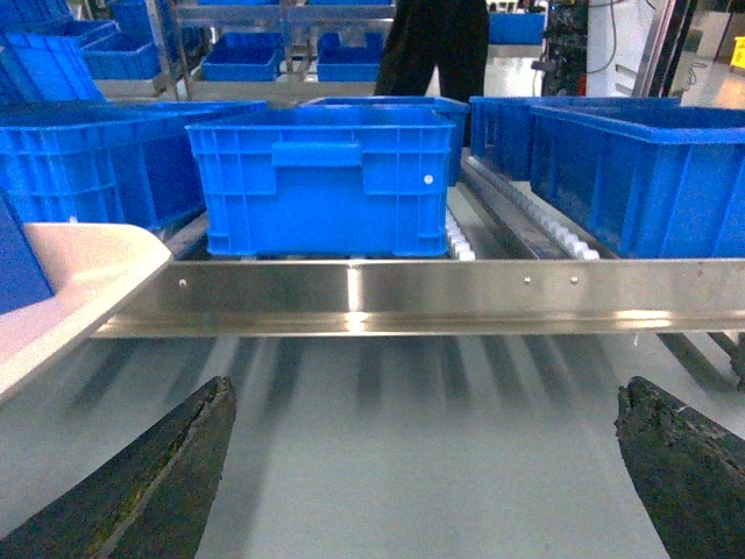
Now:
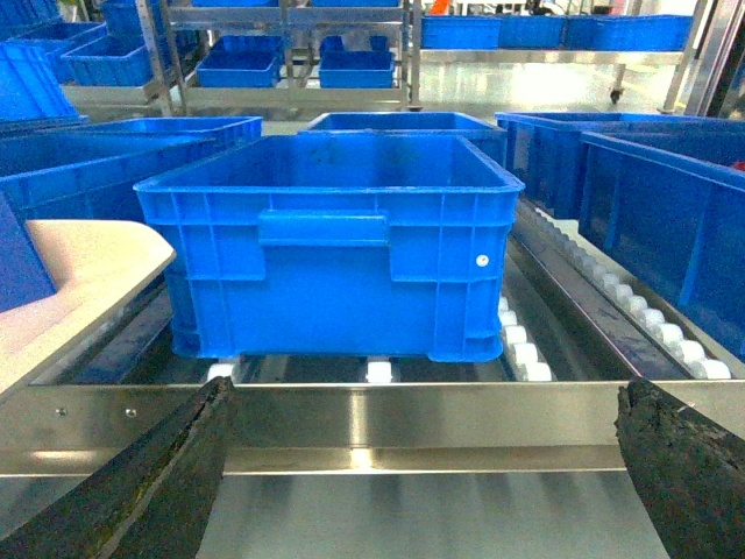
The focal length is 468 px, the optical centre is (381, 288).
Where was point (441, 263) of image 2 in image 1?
[399, 181]
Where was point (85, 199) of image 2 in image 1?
[138, 149]
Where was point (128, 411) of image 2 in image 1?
[181, 283]
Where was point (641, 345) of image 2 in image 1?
[546, 244]
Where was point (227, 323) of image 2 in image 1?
[249, 228]
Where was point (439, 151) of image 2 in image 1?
[413, 122]
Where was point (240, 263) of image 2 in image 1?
[258, 182]
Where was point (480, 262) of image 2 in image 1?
[426, 180]
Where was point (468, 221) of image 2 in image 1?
[416, 149]
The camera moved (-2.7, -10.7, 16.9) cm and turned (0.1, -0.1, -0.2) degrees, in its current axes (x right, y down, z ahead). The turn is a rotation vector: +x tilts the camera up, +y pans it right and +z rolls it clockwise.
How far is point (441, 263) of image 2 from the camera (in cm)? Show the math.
Same point in image 1: (399, 181)
Lens distortion: small
Corrected for the turn = (399, 181) rotated by (-0.1, 0.1, 0.2) degrees = (400, 182)
Disparity in y = 182 − 263 = -81 px
Pixels from centre = 182 − 288 = -106 px
Depth = (focal length × move down − pixels from centre × move ahead) ÷ disparity = (468 × (-10.7) − (-106) × 16.9) ÷ (-81) = (-5007.6 − (-1791.4)) ÷ (-81) = -3216.2 ÷ (-81) = 39.7 cm
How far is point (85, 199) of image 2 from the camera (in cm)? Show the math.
Same point in image 1: (138, 149)
Lens distortion: small
Corrected for the turn = (138, 149) rotated by (-0.1, 0.1, 0.2) degrees = (140, 149)
Disparity in x = 140 − 85 = 55 px
Pixels from centre = 140 − 381 = -241 px
Depth = (focal length × move right − pixels from centre × move ahead) ÷ disparity = (468 × (-2.7) − (-241) × 16.9) ÷ 55 = (-1263.6 − (-4072.9)) ÷ 55 = 2809.3 ÷ 55 = 51.1 cm
